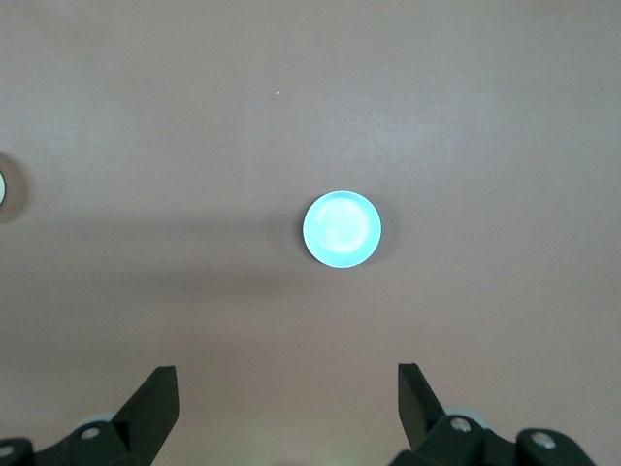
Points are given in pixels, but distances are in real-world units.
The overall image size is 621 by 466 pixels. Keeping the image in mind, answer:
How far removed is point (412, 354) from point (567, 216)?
0.34 m

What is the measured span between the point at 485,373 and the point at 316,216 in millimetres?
409

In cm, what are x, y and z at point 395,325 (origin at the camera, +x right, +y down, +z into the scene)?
(14.3, 15.8, 65.2)

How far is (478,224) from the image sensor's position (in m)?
0.62

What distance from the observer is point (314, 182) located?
0.62m

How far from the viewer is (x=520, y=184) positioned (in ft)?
1.98

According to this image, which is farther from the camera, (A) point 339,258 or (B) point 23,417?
(B) point 23,417

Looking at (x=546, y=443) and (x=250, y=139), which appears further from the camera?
(x=250, y=139)

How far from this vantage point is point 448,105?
58.8 cm

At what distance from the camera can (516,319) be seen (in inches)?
25.30

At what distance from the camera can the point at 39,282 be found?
66.1 centimetres

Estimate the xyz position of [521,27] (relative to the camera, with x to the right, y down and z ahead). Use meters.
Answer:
(0.318, -0.315, 0.567)

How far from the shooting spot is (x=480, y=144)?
0.60m

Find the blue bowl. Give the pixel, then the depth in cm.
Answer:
(342,229), 62.2 cm

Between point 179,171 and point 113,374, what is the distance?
39.6cm

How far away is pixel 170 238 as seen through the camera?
2.098 feet

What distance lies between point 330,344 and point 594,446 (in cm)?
51.6
